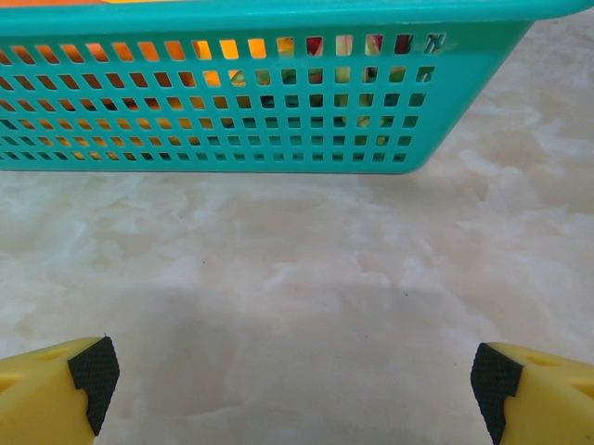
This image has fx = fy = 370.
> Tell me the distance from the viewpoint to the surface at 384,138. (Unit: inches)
It's 7.2 in away.
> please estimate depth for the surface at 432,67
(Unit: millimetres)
138 mm.
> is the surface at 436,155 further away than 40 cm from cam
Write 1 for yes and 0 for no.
0
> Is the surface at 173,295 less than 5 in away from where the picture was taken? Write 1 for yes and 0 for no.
0
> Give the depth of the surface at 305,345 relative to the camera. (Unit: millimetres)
I'd say 153 mm.
